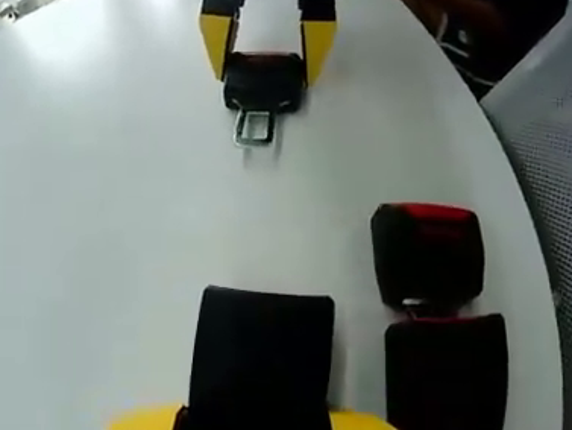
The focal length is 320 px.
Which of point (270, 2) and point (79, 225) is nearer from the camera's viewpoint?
point (79, 225)

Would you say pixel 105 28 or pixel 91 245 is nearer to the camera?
pixel 91 245

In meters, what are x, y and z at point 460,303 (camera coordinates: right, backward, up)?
(0.079, -0.126, -0.037)

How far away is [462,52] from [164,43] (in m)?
0.74

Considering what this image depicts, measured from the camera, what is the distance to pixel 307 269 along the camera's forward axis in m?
0.15

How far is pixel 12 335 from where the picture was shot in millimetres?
117

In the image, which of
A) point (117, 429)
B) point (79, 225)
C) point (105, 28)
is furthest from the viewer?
point (105, 28)

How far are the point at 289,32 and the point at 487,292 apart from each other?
0.831 ft

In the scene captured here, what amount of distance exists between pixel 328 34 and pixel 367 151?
0.08m

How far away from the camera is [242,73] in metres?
0.19

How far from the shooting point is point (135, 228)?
15.4 centimetres

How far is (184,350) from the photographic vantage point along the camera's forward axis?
12.5cm

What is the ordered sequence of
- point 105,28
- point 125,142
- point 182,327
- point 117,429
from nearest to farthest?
point 117,429, point 182,327, point 125,142, point 105,28

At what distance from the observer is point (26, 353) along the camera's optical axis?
4.49 inches

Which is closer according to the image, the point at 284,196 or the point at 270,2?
the point at 284,196

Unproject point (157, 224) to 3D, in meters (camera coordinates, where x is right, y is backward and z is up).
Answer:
(-0.066, -0.156, -0.004)

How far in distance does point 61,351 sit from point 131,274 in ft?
0.18

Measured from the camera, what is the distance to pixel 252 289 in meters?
0.14

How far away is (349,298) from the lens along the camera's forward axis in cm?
14.1

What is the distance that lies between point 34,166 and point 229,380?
20.5 centimetres

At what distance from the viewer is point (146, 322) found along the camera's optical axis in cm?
13.0

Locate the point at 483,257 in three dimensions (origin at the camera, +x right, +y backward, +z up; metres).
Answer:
(0.092, -0.129, -0.017)

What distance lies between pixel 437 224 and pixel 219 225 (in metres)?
0.10
